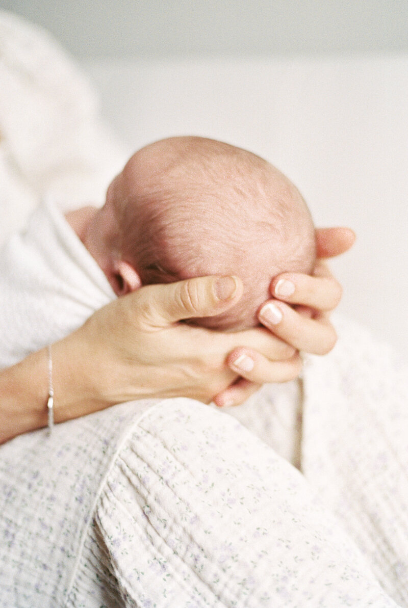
Give the depth of the thin silver bracelet at (50, 393) relative to the camera. I need it in inches. Leave out the unit.
19.3
